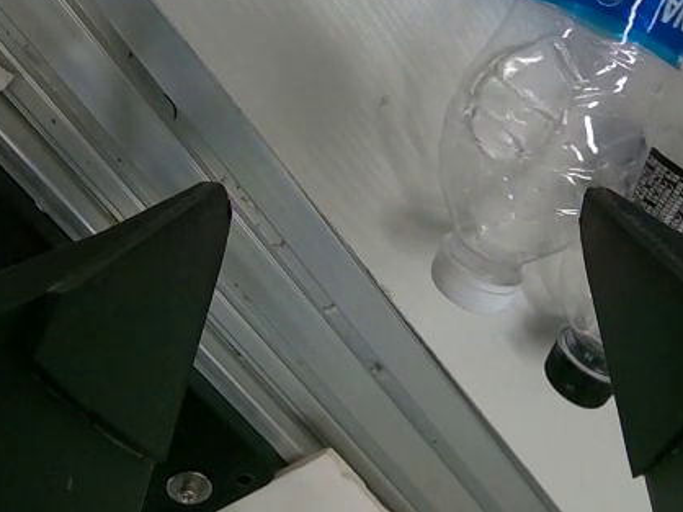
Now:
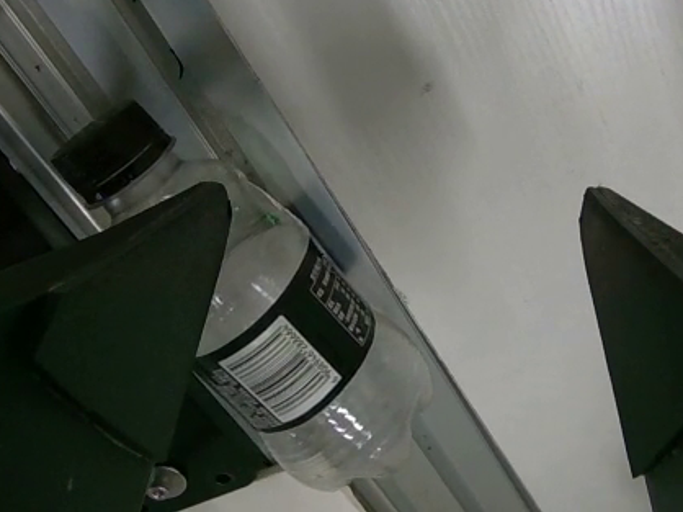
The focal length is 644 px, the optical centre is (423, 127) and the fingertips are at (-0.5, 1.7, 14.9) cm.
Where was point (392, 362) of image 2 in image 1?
[389, 360]
